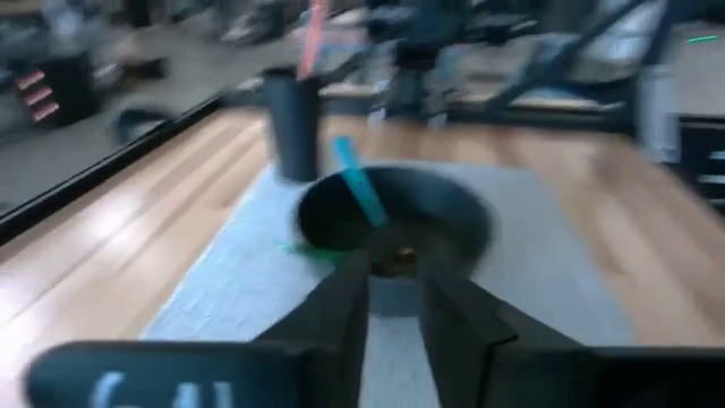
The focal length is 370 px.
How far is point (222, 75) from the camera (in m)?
3.484
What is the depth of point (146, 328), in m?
0.278
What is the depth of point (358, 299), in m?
0.074
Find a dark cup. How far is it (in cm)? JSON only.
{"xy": [290, 94], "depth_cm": 39.5}
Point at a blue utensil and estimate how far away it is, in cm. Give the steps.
Position in the image: (354, 175)
Edge pixels: (336, 137), (379, 226)
Size in pixels = sqrt((379 - 336)^2 + (226 - 137)^2) = 99 px
True size: about 9.1 cm
Distance = focal length * true size / size in pixels = 370 * 9.1 / 99 = 34.0 cm
